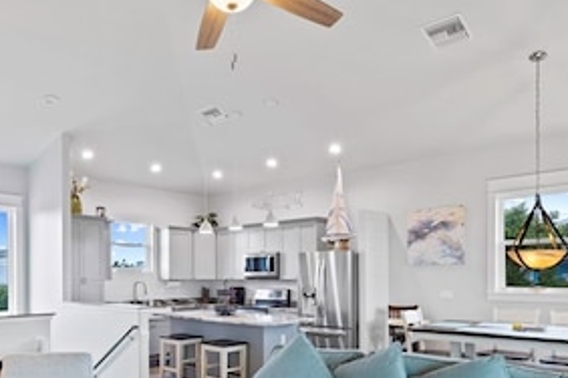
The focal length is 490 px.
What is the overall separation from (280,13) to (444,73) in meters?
1.68

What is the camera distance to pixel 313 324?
6.27 m

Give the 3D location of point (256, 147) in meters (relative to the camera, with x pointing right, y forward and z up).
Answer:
(-0.40, 7.02, 0.51)

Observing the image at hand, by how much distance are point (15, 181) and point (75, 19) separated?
3.42 meters

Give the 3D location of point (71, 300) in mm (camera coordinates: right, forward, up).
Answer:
(-2641, 5806, -1405)

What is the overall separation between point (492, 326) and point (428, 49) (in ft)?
8.53

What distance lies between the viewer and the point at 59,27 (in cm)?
449

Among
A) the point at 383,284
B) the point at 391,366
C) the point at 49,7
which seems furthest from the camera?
the point at 383,284

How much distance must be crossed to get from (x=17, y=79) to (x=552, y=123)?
18.1 feet

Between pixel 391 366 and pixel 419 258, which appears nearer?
pixel 391 366

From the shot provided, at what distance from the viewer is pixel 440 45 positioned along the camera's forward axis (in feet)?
15.1

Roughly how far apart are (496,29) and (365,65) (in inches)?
46.1

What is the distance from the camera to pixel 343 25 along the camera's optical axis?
4.50 metres

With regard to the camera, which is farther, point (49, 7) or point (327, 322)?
point (327, 322)

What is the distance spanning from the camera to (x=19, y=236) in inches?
268

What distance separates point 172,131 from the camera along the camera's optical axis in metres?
6.56

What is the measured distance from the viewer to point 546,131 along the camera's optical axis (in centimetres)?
567

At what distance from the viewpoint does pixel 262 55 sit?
5053mm

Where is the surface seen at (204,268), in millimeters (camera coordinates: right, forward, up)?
(-1406, 8380, -1433)

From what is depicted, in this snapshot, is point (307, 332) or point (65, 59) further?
point (307, 332)

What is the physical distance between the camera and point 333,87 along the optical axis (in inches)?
214

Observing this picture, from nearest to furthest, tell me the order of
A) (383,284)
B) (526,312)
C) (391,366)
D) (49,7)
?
(391,366)
(49,7)
(526,312)
(383,284)

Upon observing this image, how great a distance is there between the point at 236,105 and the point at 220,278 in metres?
3.51
